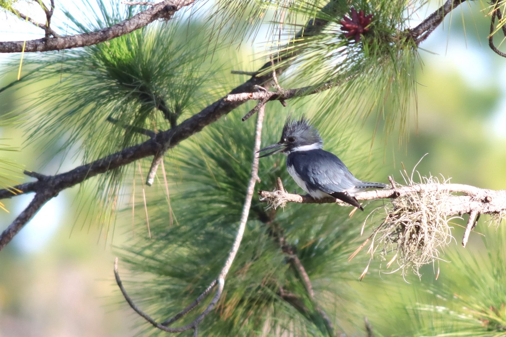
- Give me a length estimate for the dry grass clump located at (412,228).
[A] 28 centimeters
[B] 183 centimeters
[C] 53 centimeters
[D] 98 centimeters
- A
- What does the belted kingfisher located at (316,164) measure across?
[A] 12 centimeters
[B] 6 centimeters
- A
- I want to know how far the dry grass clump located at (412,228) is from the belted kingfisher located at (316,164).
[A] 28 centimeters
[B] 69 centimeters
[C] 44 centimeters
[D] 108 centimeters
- C
